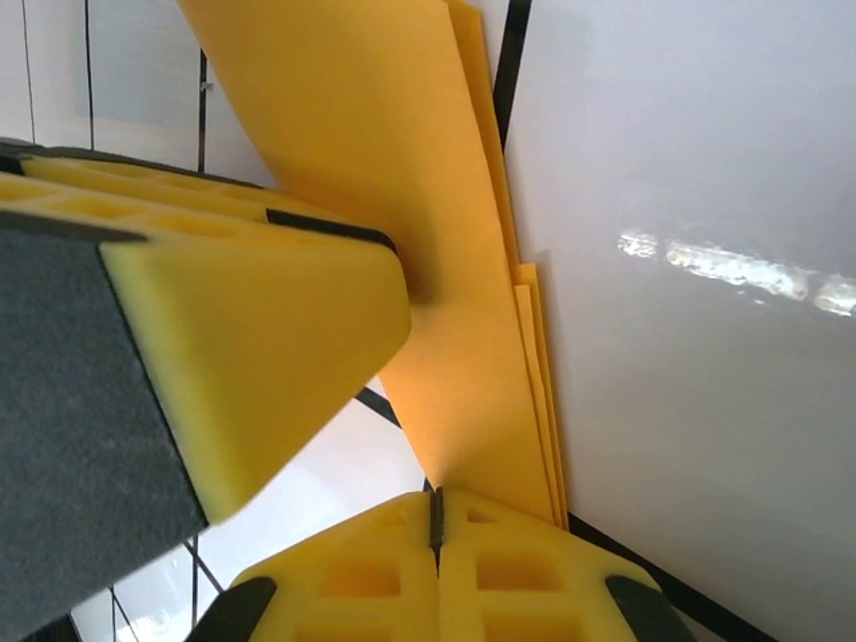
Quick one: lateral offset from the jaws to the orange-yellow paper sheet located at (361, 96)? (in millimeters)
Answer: 13 mm left
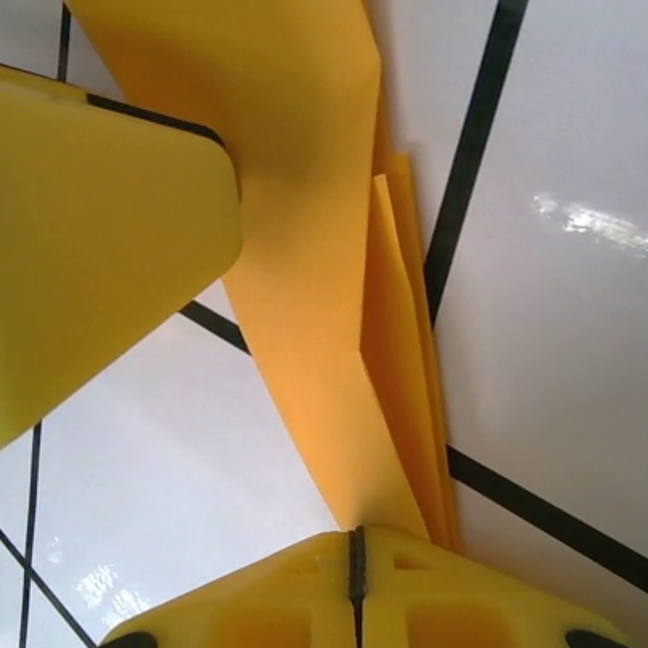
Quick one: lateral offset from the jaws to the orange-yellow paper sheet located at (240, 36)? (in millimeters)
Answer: 18 mm left
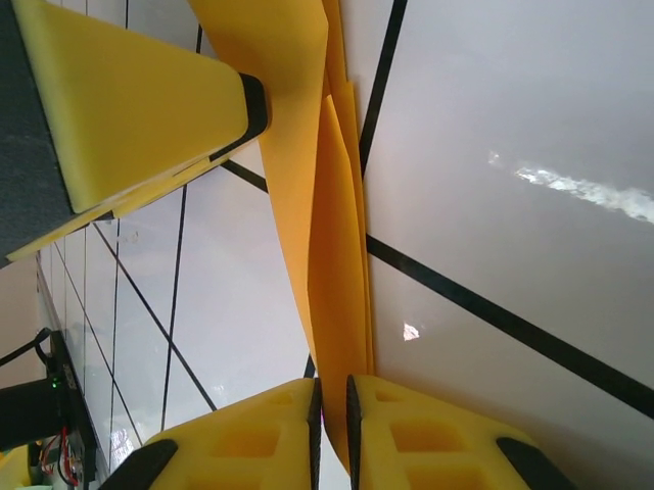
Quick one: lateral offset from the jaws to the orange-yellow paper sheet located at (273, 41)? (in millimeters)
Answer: 17 mm left
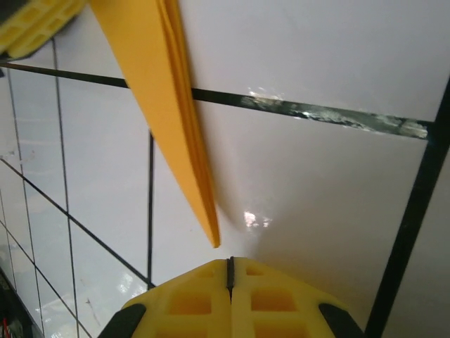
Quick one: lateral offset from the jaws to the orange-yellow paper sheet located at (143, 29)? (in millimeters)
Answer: 34 mm left
